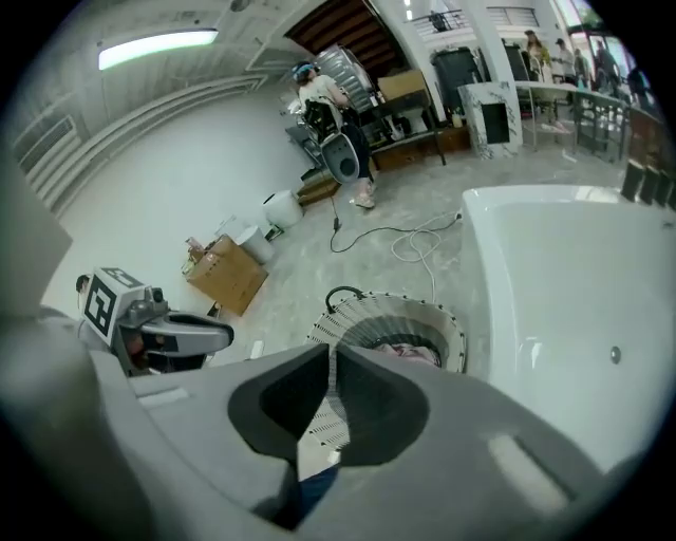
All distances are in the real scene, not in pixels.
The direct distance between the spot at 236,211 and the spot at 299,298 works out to 181 cm.
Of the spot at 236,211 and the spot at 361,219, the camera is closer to the spot at 361,219.
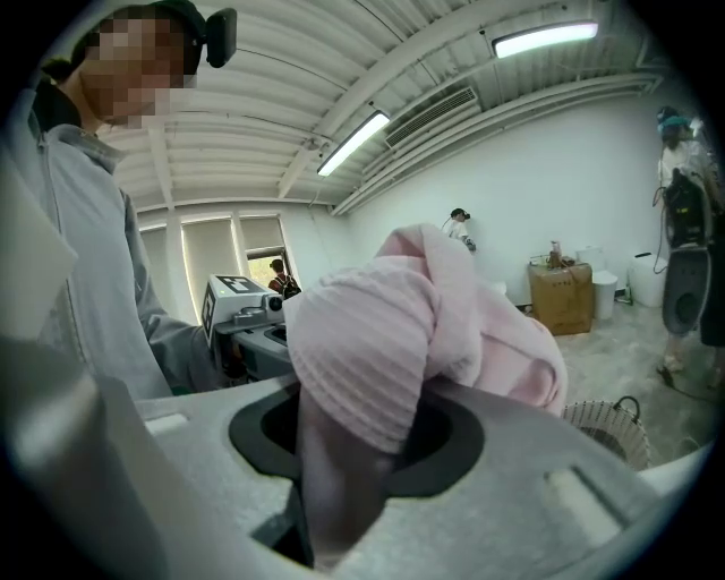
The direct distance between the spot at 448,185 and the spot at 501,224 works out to 98 cm.
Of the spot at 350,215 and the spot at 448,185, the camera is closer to the spot at 448,185.
